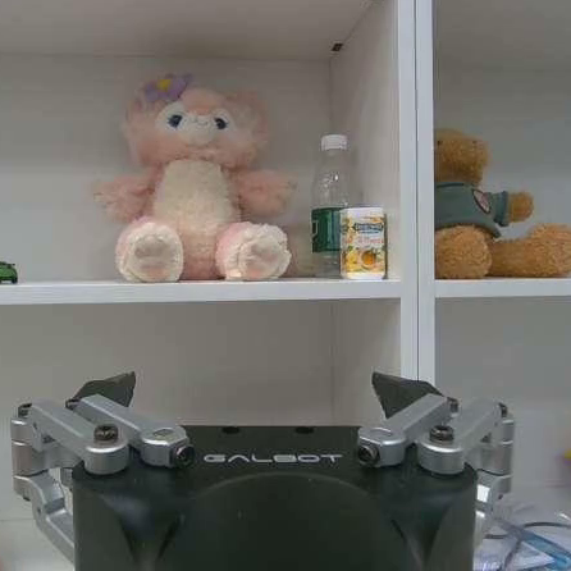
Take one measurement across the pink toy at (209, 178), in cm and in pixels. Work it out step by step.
Physical size ~ 20.9 cm
Opposite edges: (119, 178), (288, 178)
Apparent size = 288 - 119 = 169 px
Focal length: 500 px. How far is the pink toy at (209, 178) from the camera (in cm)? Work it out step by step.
Depth = focal length * physical size / apparent size = 500 * 20.9 / 169 = 61.8 cm
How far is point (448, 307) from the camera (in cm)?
77.9
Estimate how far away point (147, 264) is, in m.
0.514
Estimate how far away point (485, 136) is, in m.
0.784
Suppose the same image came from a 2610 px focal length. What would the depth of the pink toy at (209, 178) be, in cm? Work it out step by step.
Depth = focal length * physical size / apparent size = 2610 * 20.9 / 169 = 322.8 cm
